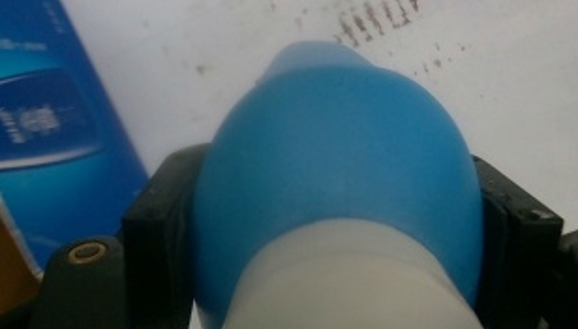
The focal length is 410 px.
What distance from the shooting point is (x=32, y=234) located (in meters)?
0.213

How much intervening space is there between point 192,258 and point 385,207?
1.55 inches

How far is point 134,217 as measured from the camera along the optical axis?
7.0 centimetres

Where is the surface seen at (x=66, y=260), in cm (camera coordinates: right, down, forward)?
(-3.6, 1.5, 6.5)

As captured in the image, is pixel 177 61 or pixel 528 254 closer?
pixel 528 254

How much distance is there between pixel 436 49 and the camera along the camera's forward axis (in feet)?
1.078

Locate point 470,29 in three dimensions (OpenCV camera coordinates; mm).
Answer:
(144, -108, 324)

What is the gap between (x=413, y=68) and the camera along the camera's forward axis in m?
0.333

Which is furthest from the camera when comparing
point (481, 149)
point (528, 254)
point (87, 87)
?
point (481, 149)

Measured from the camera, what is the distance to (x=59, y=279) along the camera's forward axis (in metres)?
0.061

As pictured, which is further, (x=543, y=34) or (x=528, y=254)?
(x=543, y=34)

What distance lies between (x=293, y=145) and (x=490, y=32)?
31.4cm

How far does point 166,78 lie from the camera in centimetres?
34.0

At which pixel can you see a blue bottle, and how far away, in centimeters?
(340, 175), 7.1 centimeters

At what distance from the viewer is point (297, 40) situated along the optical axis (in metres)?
0.329

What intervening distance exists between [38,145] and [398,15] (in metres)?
0.274

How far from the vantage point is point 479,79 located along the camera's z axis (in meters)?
0.334

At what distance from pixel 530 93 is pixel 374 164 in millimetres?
325
